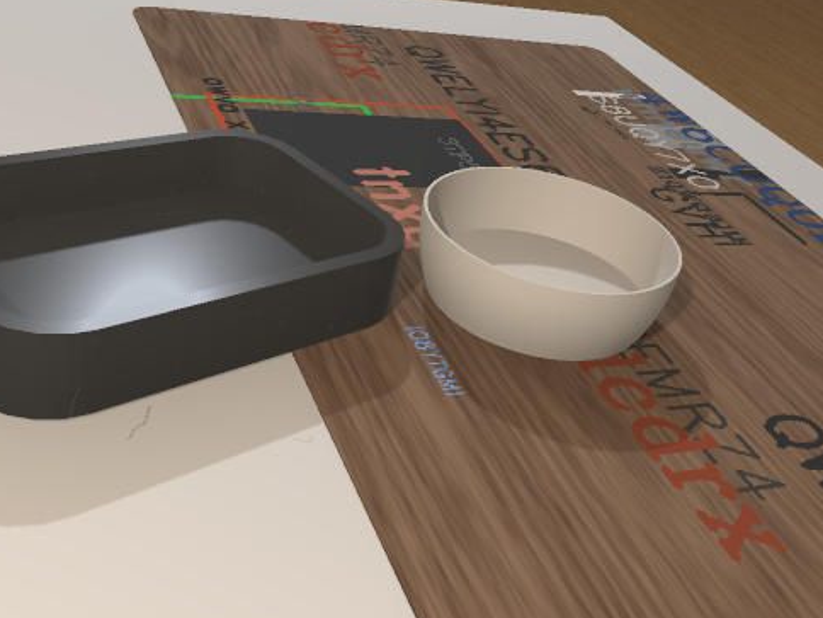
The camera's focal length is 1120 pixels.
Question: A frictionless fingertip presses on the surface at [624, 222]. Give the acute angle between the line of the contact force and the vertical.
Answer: 85 deg.

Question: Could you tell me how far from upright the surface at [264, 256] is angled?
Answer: 90 deg.

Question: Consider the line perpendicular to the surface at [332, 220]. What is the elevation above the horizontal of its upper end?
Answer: 0 deg.

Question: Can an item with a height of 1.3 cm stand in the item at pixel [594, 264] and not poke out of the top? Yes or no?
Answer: Yes.

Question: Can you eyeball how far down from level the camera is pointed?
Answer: 30 deg.

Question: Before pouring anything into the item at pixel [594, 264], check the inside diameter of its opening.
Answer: 9.4 cm.

